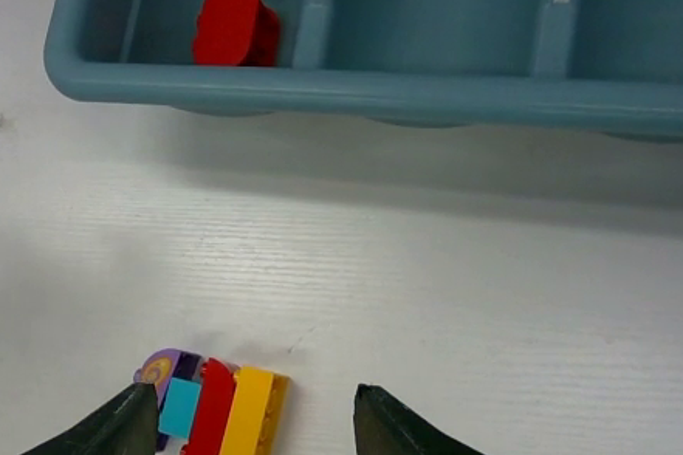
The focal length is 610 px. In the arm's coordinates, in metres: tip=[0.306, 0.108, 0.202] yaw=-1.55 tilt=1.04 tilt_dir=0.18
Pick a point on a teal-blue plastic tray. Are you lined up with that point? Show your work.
Teal-blue plastic tray: at (601, 36)
Where the gripper would land if it went straight down: (359, 406)
Offset right in the image ≈ 0.138 m
Offset up in the image ≈ 0.195 m
Image right, in the arm's axes = (cos(yaw), sin(yaw)) = (cos(-1.55), sin(-1.55)) = (0.021, -1.000)
Image up, in the arm's axes = (-sin(yaw), cos(yaw)) = (1.000, 0.021)
Move = offset right × image right + offset up × image up = 0.138 × (0.021, -1.000) + 0.195 × (1.000, 0.021) = (0.198, -0.134) m
Goal = tip + move = (0.306, 0.108) + (0.198, -0.134) = (0.504, -0.026) m
Distance to move = √(0.198² + (-0.134)²) = 0.239 m
Lined up (within 0.02 m)? 0.239 ≥ 0.02, so no
